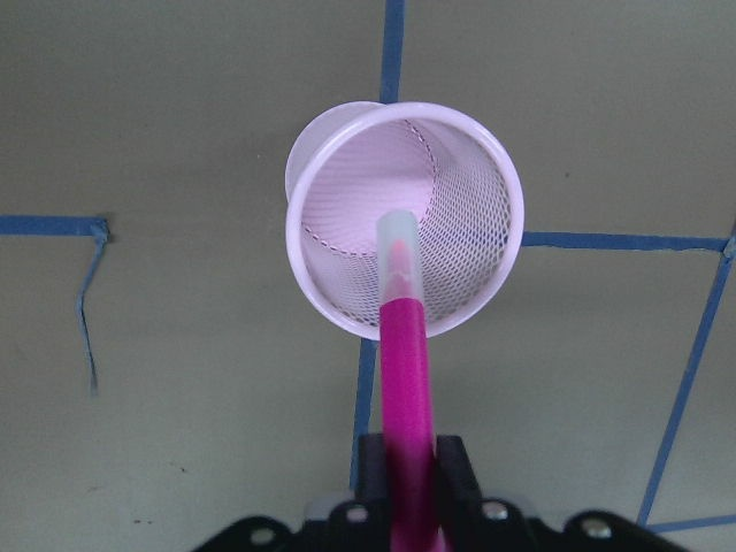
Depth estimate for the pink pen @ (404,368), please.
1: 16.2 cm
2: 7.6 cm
1
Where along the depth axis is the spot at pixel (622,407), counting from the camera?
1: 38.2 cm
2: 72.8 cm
1
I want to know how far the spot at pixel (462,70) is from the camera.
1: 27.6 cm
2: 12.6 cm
1
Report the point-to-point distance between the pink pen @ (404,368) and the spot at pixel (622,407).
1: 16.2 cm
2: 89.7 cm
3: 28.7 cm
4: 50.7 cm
3
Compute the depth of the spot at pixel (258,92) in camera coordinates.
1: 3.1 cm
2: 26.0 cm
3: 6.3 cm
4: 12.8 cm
2
